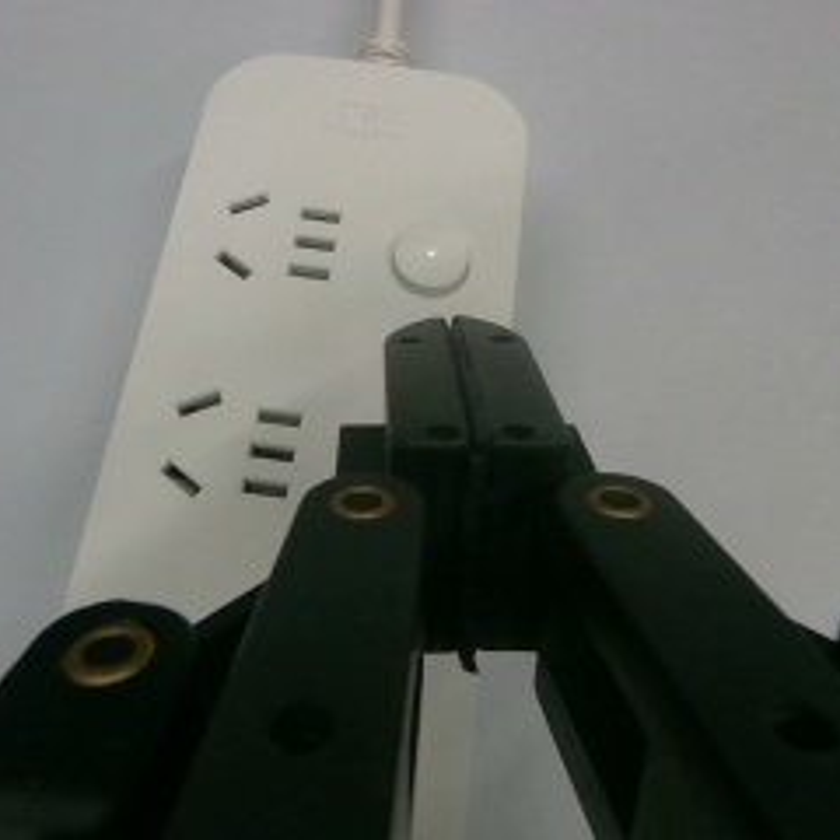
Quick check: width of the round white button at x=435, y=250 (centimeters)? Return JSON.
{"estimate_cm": 1.4}
